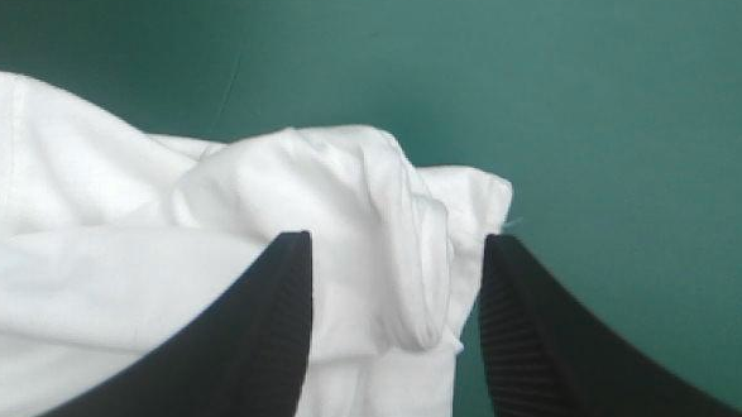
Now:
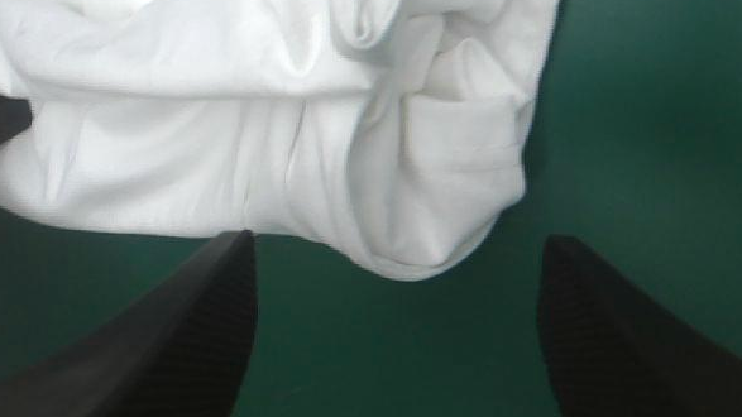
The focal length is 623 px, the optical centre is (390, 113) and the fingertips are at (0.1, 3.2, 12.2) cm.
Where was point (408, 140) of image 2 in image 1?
[372, 389]
